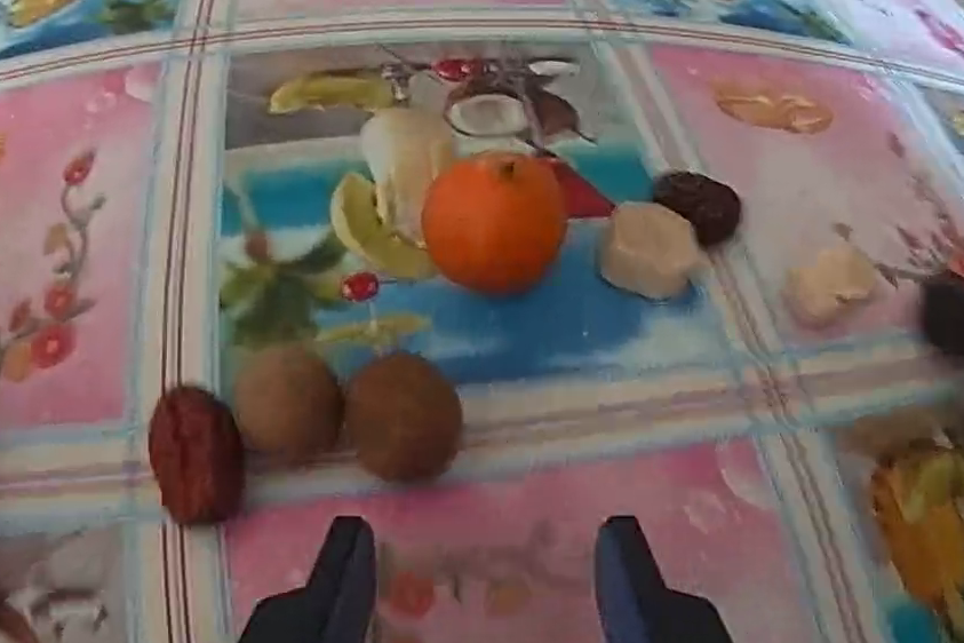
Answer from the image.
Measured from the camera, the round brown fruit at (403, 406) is 13.0 cm away.
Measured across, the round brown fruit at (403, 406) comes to 2.2 cm.
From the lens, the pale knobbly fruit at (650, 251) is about 16.9 cm away.
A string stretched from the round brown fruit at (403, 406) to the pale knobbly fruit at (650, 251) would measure 7.7 cm.
